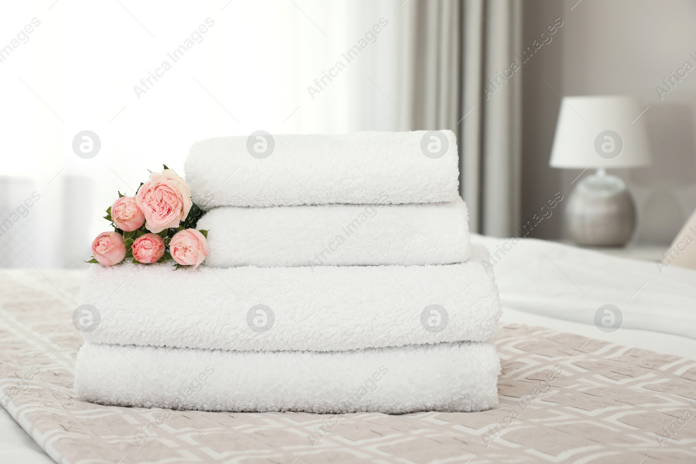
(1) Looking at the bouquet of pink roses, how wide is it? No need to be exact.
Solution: A gripper closing on the bouquet of pink roses needs an opening of about 0.10 metres.
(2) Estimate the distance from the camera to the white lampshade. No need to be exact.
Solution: The camera depth at the white lampshade is 1.96 metres.
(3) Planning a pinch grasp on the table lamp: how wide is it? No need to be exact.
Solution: The table lamp measures 0.21 metres across.
